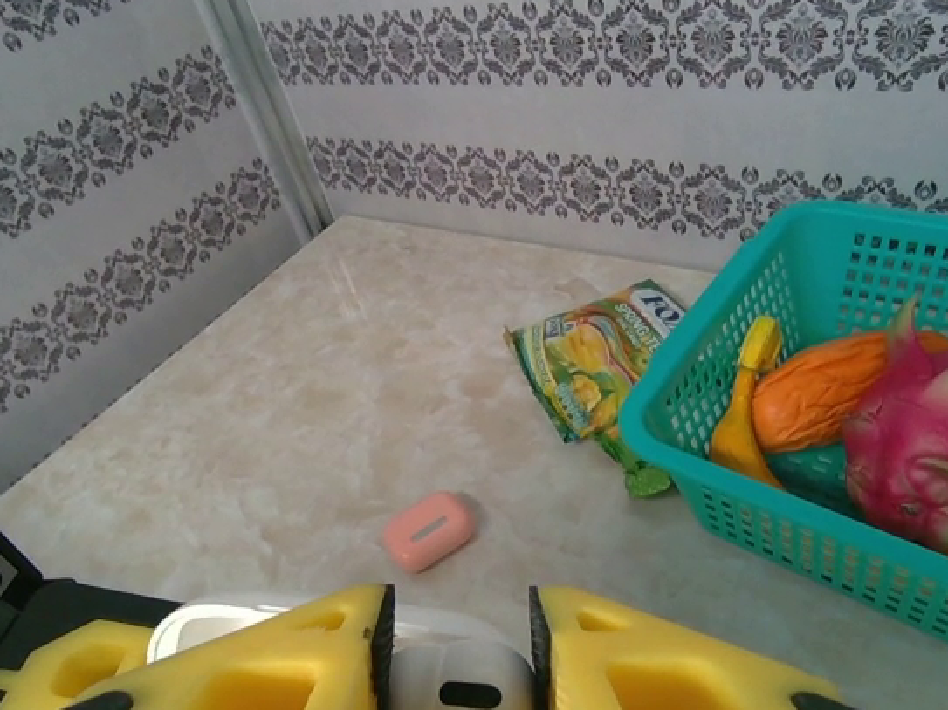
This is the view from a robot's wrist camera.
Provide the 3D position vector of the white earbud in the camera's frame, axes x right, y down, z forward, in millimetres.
(0, 40, 82)
